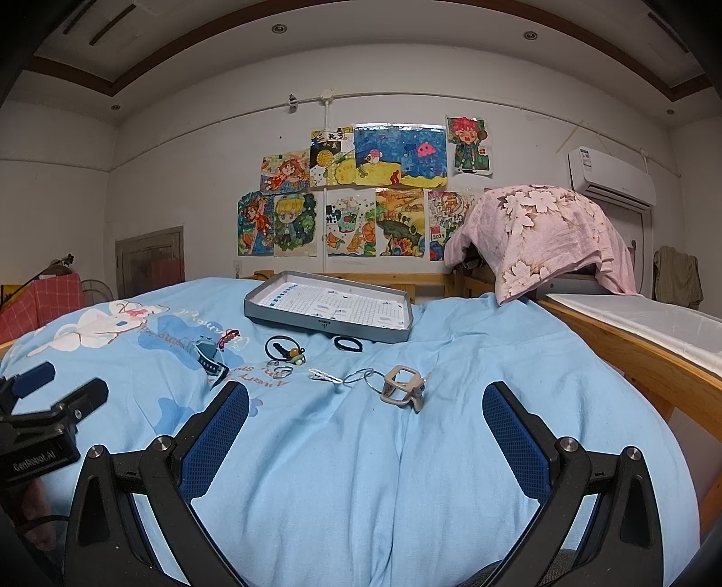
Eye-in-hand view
Give a pixel on a grey tray, and its distance along the optical axis in inches.
275,316, 22 in
